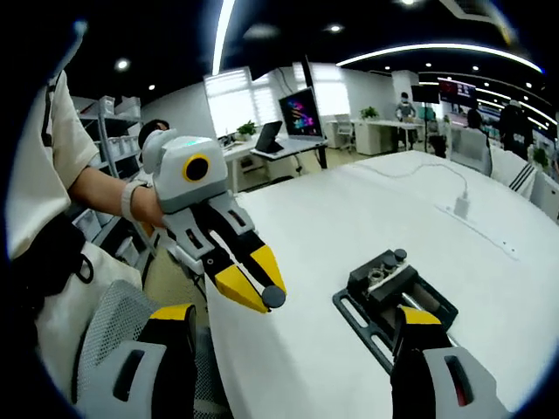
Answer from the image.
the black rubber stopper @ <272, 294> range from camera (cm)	13
